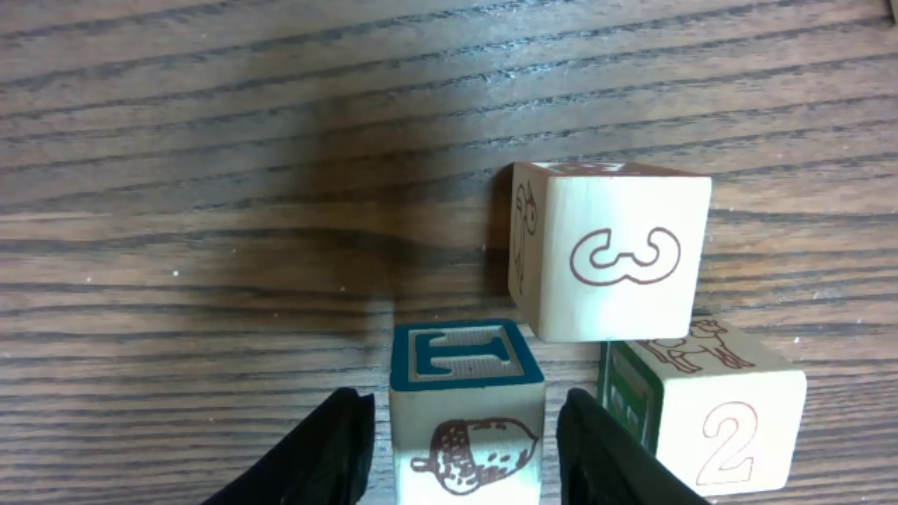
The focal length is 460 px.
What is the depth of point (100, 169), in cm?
9.6
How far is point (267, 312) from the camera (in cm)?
10.8
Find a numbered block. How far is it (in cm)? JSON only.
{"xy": [466, 376], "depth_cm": 8.8}
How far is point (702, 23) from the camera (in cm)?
9.9
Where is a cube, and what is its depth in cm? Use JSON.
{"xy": [609, 218], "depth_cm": 7.7}
